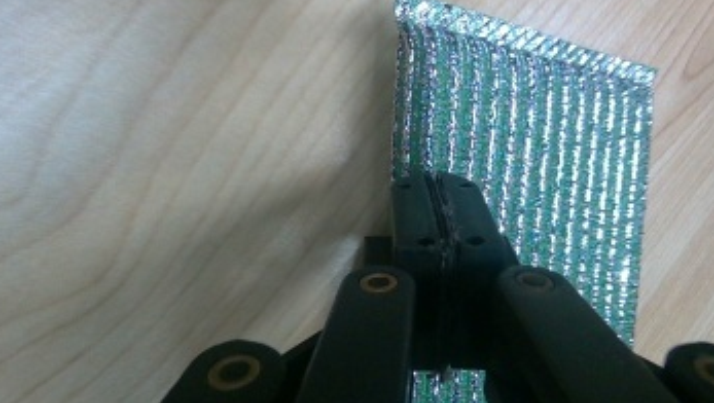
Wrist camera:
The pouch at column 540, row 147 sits 0.124m from the camera.
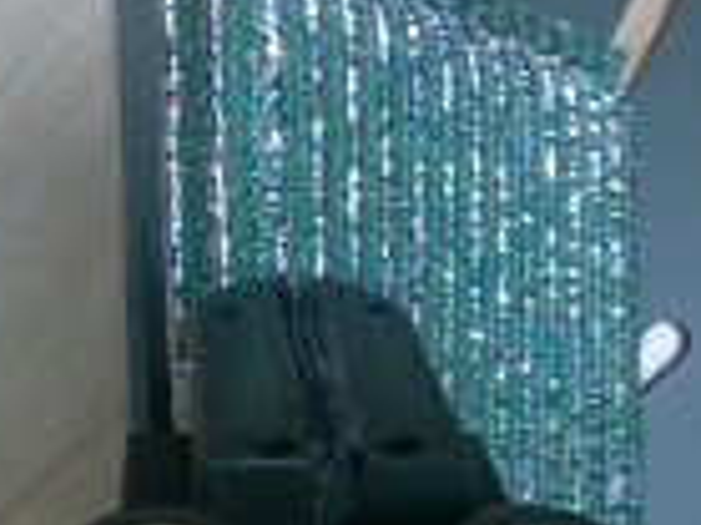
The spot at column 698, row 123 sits 0.221m from the camera.
